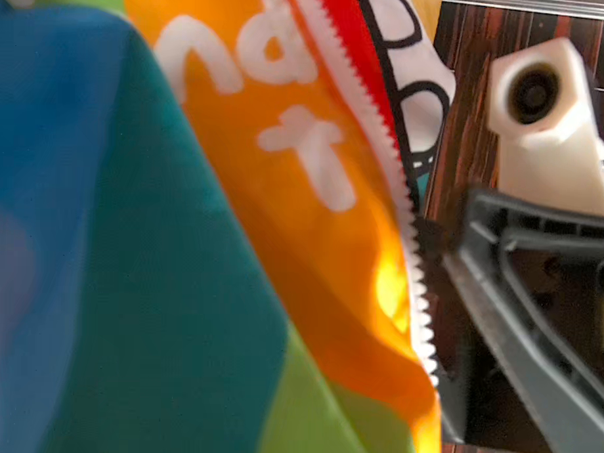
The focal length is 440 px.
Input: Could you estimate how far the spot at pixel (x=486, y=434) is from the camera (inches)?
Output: 4.8 inches
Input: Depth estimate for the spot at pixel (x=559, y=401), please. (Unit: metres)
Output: 0.087 metres
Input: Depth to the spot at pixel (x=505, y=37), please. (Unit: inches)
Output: 27.1 inches
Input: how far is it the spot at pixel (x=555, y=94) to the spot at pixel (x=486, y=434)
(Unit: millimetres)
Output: 113 millimetres
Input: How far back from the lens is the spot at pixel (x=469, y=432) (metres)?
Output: 0.123 metres
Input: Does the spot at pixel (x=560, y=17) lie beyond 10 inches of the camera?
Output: yes
